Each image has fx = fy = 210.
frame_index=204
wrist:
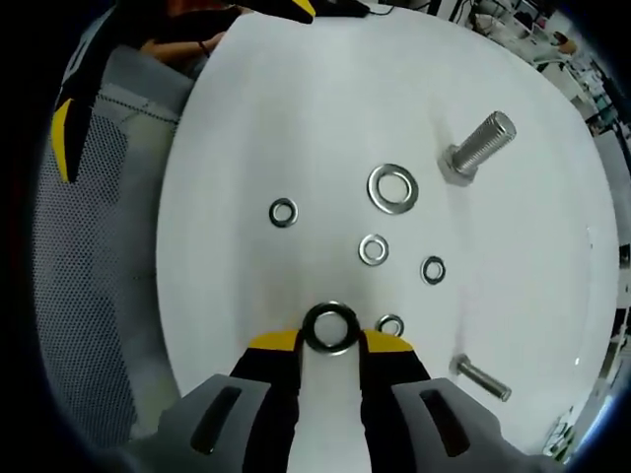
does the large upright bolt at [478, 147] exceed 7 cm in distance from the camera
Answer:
Yes
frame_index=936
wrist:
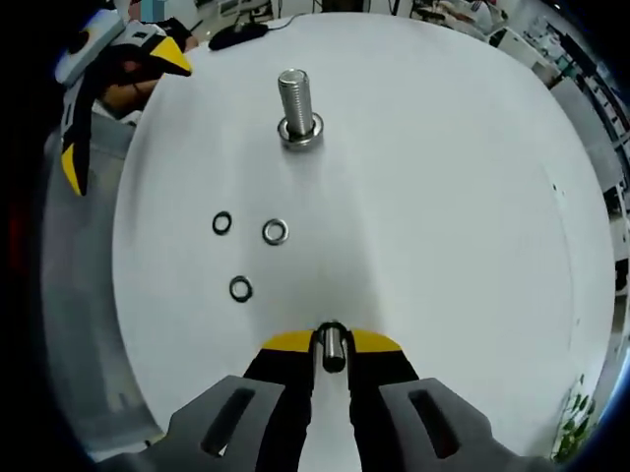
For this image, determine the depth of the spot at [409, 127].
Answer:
16.1 cm
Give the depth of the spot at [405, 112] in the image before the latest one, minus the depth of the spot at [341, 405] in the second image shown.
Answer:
2.2 cm
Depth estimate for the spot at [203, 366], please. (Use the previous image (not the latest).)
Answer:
12.1 cm
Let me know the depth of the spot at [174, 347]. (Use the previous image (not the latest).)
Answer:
12.4 cm
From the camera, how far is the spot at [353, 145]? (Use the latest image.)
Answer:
15.7 cm
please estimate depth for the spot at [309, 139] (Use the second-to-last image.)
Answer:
13.9 cm
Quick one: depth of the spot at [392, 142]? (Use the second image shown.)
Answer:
15.7 cm
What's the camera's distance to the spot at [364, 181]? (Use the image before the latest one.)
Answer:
13.3 cm
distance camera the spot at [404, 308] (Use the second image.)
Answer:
13.1 cm
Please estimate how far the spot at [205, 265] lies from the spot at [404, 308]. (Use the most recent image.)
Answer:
14.9 cm
